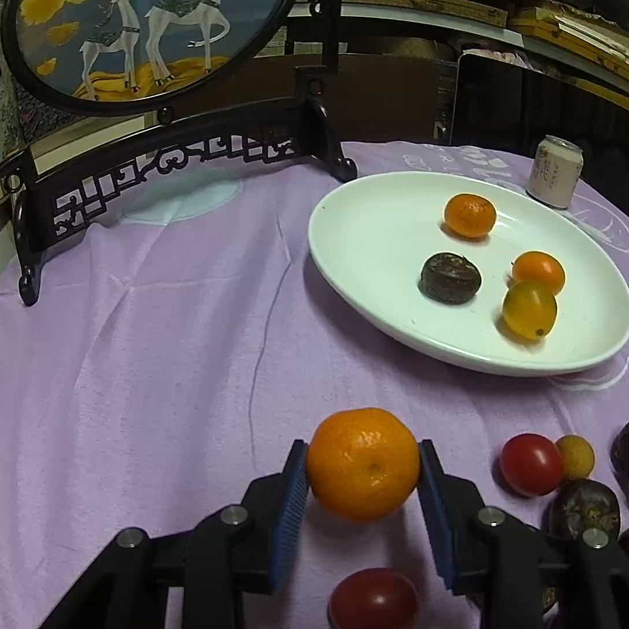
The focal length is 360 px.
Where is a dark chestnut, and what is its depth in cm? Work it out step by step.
Position in the image: (450, 276)
Opposite edges: (421, 269), (478, 289)
Apparent size = √((478 − 421)² + (289 − 269)²) = 60 px
Actual size ≈ 4.0 cm
Depth = focal length × actual size ÷ apparent size = 360 × 4.0 ÷ 60 = 24.0 cm
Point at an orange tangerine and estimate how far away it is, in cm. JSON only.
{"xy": [362, 464], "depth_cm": 10.1}
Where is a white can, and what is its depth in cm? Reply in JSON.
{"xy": [555, 171], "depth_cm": 35.9}
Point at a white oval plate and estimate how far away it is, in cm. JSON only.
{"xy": [361, 238], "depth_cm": 27.0}
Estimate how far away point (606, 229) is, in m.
0.36
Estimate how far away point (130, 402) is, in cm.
16.9
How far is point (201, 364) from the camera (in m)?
0.19
